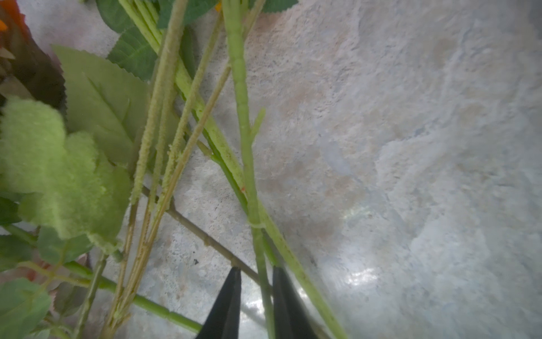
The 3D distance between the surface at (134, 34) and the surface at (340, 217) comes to 17 cm.
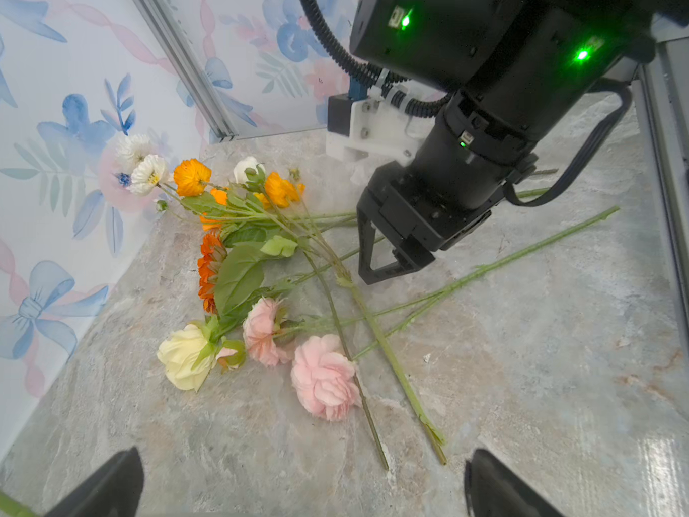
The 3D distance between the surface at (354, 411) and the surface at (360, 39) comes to 28 cm.
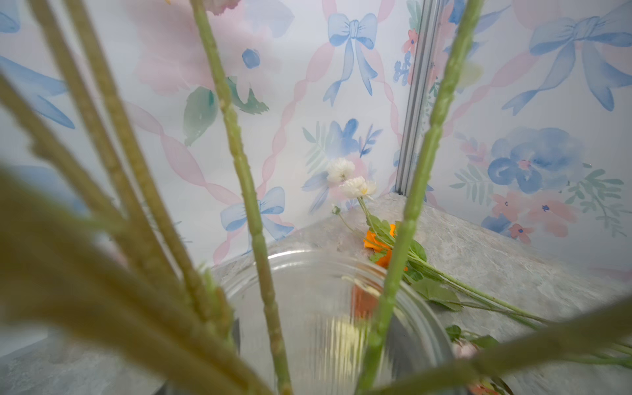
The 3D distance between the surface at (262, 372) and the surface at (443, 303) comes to 28 cm.
